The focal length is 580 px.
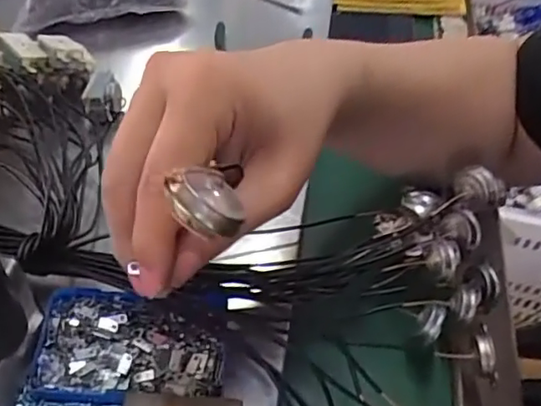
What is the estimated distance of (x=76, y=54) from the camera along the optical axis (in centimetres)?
46.6

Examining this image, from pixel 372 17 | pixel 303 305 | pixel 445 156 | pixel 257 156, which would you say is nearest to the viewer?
pixel 257 156

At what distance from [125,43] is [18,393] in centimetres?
38.8

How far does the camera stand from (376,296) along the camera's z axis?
0.364 metres

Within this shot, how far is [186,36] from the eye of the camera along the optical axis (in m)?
0.609

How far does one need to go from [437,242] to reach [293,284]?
3.56 inches

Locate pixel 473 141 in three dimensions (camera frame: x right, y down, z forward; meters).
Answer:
(0.125, -0.038, 0.398)

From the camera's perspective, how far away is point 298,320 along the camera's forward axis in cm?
35.2

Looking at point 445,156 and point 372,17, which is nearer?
point 445,156

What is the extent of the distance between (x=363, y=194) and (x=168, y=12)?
0.281m

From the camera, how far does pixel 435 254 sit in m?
0.377

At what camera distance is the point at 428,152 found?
15.38 inches

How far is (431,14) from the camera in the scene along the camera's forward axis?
0.653 metres

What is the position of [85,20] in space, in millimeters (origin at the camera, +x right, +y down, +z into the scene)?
(-188, -185, 579)

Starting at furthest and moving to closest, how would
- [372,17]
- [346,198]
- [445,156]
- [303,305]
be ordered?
[372,17], [346,198], [445,156], [303,305]

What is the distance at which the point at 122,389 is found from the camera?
1.059ft

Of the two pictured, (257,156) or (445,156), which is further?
(445,156)

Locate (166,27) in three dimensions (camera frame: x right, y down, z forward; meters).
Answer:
(-0.108, -0.180, 0.600)

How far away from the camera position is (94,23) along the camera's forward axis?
581 millimetres

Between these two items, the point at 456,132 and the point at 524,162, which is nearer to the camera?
the point at 456,132

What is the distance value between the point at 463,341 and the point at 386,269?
60 millimetres

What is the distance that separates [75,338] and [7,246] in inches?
2.81

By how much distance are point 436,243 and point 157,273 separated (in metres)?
0.215
